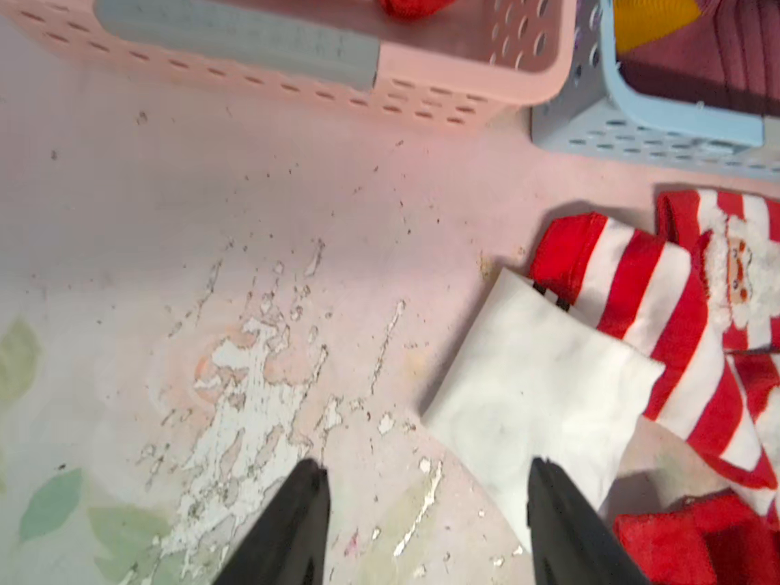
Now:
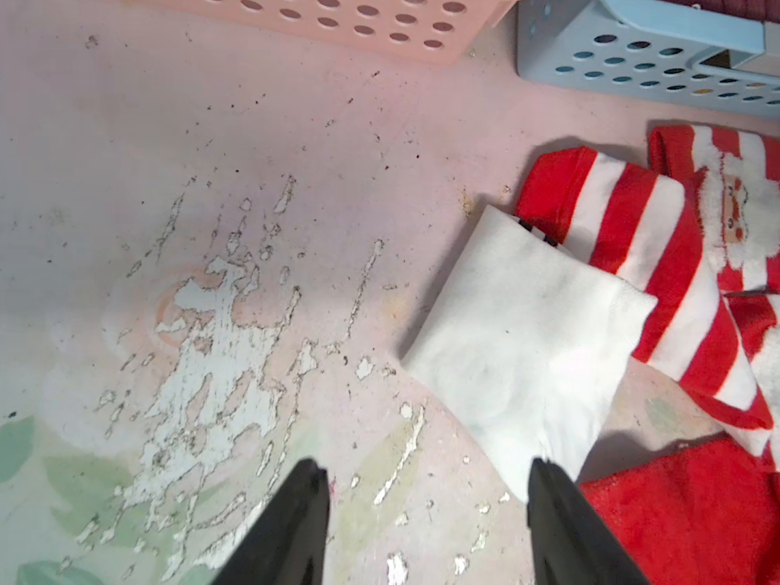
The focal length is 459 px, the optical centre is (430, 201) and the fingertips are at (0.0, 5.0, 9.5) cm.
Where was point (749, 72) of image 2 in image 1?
[750, 156]
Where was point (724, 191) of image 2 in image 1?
[729, 253]
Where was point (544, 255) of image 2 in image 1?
[557, 320]
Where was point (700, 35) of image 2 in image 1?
[703, 130]
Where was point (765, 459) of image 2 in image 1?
[770, 518]
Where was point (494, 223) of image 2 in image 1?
[509, 287]
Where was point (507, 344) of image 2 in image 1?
[522, 405]
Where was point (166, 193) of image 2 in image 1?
[206, 258]
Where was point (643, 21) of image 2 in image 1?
[650, 119]
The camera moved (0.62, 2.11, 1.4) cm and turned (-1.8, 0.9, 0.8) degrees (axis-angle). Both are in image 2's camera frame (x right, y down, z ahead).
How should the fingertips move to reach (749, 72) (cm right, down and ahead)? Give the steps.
Same point in image 1: (750, 156)
Lens distortion: small, but non-square pixels can throw off triangulation
Estimated depth: about 19.3 cm
Right of the camera: about 13.5 cm
Down from the camera: about -5.1 cm
From the fingertips = (right, down, depth) - fingertips = (13.5, -5.1, 19.3) - (0.0, 5.0, 9.5) = (13.5, -10.1, 9.8) cm
If I closed now, would that point be between the fingertips? no
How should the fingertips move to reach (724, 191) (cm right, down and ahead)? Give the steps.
Same point in image 1: (729, 253)
Lens distortion: small, but non-square pixels can throw off triangulation
Estimated depth: about 23.8 cm
Right of the camera = (x - centre x) * depth / focal length = (724 - 430) * 23.8 / 459 = 15.2 cm
Down from the camera = (y - centre y) * depth / focal length = (191 - 201) * 23.8 / 459 = -0.5 cm
From the fingertips = (right, down, depth) - fingertips = (15.2, -0.5, 23.8) - (0.0, 5.0, 9.5) = (15.2, -5.5, 14.3) cm
If I closed now, would that point be between the fingertips? no
